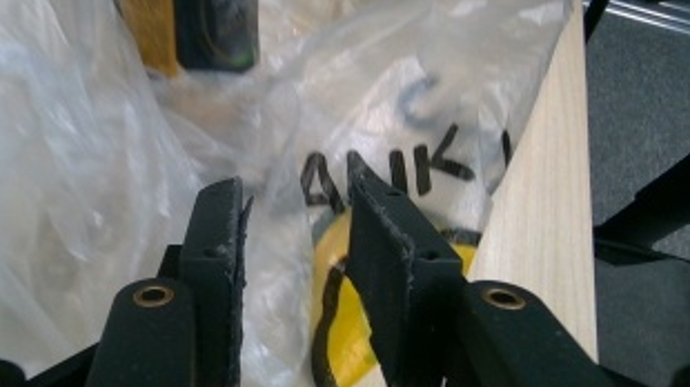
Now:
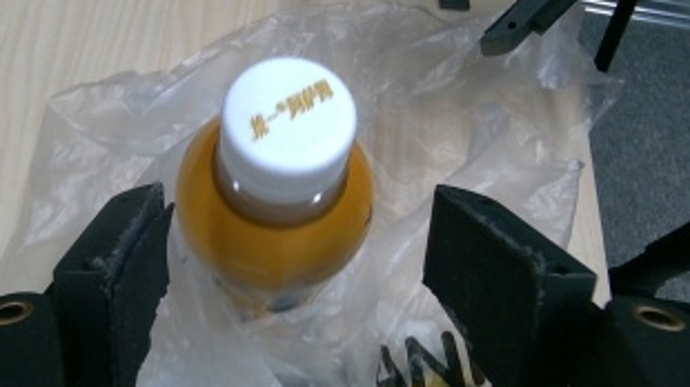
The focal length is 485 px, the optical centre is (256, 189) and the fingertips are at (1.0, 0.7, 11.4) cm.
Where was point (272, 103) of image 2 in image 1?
out of view
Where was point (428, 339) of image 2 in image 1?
[372, 154]
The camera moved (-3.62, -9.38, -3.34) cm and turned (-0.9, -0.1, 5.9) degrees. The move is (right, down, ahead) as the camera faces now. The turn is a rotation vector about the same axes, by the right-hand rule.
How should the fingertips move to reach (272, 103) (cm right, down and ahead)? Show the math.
In image 1: out of view, so can't triangulate
Depth ≈ 10.4 cm
Right of the camera = (x - centre x) * depth / focal length = (272 - 256) * 10.4 / 485 = 0.3 cm
Down from the camera = (y - centre y) * depth / focal length = (103 - 189) * 10.4 / 485 = -1.8 cm
Offset = (right, down, depth) - fingertips = (0.3, -1.8, 10.4) - (1.0, 0.7, 11.4) = (-0.7, -2.5, -1.0) cm
Between the fingers? no
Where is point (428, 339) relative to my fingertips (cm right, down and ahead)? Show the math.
In image 1: (372, 154)
Lens distortion: small
With the camera's turn undone = (372, 154) rotated by (0.9, 0.1, -5.9) degrees = (368, 135)
Disparity in y = 135 - 339 = -204 px
Pixels from centre = 135 - 189 = -54 px
Depth = (focal length * move down - pixels from centre * move ahead) / disparity = (485 * (-9.38) - (-54) * (-3.34)) / (-204) = (-4549.3 - 180.36) / (-204) = -4729.66 / (-204) = 23.2 cm
Right of the camera = (x - centre x) * depth / focal length = (428 - 256) * 23.2 / 485 = 8.2 cm
Down from the camera = (y - centre y) * depth / focal length = (339 - 189) * 23.2 / 485 = 7.2 cm
Offset = (right, down, depth) - fingertips = (8.2, 7.2, 23.2) - (1.0, 0.7, 11.4) = (7.2, 6.5, 11.8) cm
Between the fingers? no
